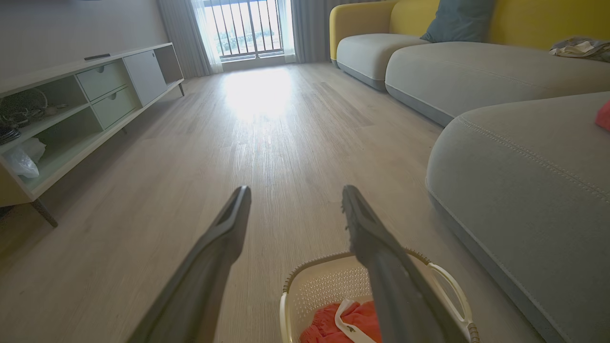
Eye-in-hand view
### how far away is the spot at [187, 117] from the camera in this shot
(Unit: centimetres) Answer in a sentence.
Seen from the camera, the spot at [187, 117] lies at a depth of 176.5 centimetres.

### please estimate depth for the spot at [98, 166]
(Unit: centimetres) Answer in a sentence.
Relative to the camera, the spot at [98, 166] sits at a depth of 122.0 centimetres.

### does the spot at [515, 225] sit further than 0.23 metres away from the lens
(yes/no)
yes

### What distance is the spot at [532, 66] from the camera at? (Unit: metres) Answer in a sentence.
Measured from the camera, the spot at [532, 66] is 0.814 metres away.

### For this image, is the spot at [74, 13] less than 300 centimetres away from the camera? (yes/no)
yes

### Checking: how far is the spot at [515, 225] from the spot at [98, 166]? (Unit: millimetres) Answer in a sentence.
The distance separating the spot at [515, 225] and the spot at [98, 166] is roughly 1691 millimetres.

